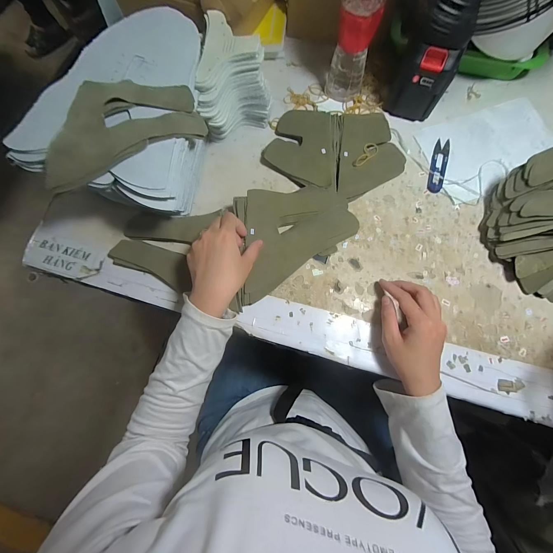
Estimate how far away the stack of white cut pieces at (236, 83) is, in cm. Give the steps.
Opposite edges: (209, 9), (224, 139)
True span: about 19.9 cm
Apparent span = sqrt((224 - 209)^2 + (139 - 9)^2) = 131 px
Focal length: about 270 px
Distance from the camera = focal length * true span / apparent span = 270 * 19.9 / 131 = 41.0 cm
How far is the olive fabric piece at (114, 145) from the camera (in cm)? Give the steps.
Opposite edges: (45, 155), (193, 96)
True span: about 19.3 cm
Apparent span = sqrt((193 - 45)^2 + (155 - 96)^2) = 159 px
Distance from the camera = focal length * true span / apparent span = 270 * 19.3 / 159 = 32.8 cm
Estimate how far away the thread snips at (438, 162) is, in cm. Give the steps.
Opposite edges: (447, 140), (435, 193)
True span: about 8.8 cm
Apparent span = sqrt((447 - 435)^2 + (193 - 140)^2) = 54 px
Distance from the camera = focal length * true span / apparent span = 270 * 8.8 / 54 = 44.0 cm
